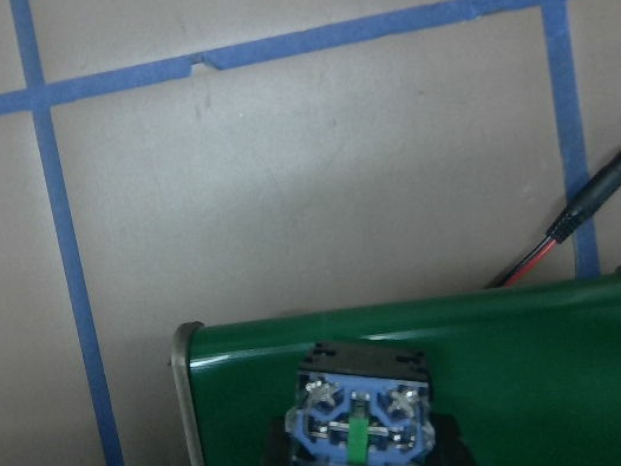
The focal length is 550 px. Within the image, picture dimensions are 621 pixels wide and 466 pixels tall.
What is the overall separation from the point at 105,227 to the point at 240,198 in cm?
7.0

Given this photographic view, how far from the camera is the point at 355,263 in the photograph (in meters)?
0.254

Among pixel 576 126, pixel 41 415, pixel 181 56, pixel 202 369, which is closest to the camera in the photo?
pixel 202 369

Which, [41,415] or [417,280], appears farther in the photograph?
[41,415]

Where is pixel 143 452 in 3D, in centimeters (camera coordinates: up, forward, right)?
(-11.4, 28.0, -8.6)

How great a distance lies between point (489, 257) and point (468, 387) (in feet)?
0.268

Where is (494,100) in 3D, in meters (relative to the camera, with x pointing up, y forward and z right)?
(0.057, 0.238, 0.079)

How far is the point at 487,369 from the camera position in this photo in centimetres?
17.7

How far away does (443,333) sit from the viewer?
7.05 inches

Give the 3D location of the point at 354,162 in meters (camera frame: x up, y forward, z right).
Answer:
(0.032, 0.250, 0.020)

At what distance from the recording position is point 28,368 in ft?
0.938

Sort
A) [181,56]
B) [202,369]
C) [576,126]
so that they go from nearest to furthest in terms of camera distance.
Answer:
[202,369]
[576,126]
[181,56]

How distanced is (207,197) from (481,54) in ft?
0.454

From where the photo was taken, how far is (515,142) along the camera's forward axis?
0.780ft

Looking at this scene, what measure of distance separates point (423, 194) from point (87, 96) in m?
0.166

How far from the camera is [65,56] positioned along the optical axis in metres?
0.267

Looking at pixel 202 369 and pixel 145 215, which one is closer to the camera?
pixel 202 369

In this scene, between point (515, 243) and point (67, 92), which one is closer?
point (515, 243)

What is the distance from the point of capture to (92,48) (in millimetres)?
265

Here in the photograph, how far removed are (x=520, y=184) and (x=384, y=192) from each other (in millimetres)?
59

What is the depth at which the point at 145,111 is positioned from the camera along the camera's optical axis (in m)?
0.263

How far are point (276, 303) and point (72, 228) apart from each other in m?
0.110

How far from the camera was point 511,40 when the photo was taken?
0.235m
